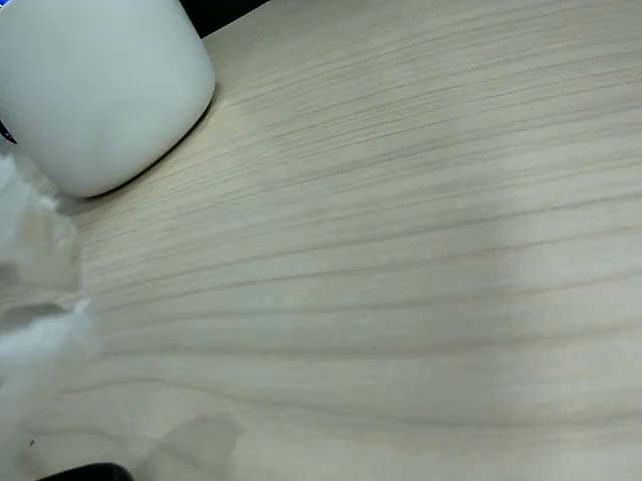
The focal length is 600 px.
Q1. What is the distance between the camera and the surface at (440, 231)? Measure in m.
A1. 0.107 m

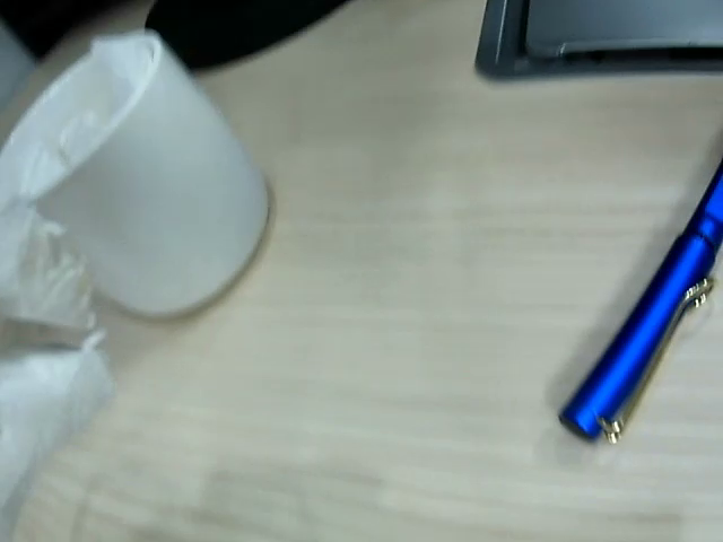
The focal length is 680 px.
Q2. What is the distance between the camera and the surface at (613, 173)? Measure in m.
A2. 0.203 m

